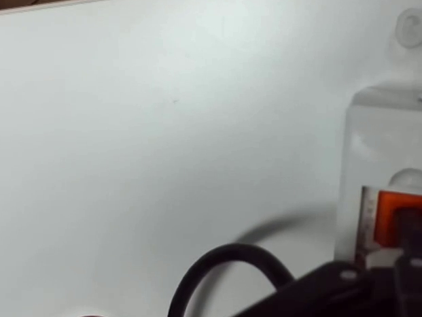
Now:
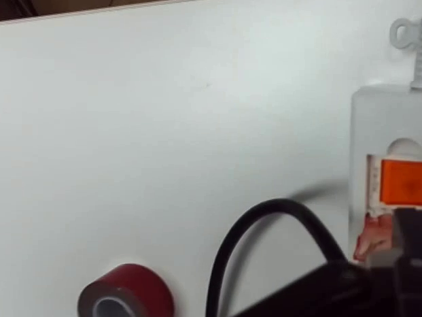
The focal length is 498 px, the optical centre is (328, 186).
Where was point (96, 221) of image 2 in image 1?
[41, 267]
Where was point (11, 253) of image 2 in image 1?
out of view
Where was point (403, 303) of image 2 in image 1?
on the gripper
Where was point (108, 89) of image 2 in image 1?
[40, 109]
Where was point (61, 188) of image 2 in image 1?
out of view
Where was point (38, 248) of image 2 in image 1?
out of view
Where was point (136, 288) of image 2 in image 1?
out of view
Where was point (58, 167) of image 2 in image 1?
out of view
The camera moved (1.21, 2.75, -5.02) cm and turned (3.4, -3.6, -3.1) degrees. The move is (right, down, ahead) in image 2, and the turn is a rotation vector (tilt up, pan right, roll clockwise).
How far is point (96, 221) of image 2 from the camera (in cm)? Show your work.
Same point in image 1: (41, 267)
Lens distortion: small
Corrected for the turn = (41, 267) rotated by (-3.4, 3.6, 3.1) degrees = (74, 280)
Parallax in y = 280 - 221 = 59 px
Pixels from centre = 280 - 186 = 94 px
Depth = (focal length × move down - pixels from centre × move ahead) / parallax = (498 × 2.75 - 94 × (-5.02)) / 59 = (1369.5 - (-471.88)) / 59 = 1841.38 / 59 = 31.2 cm
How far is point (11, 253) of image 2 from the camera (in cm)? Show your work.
Same point in image 1: out of view, so can't triangulate
Depth ≈ 33.8 cm
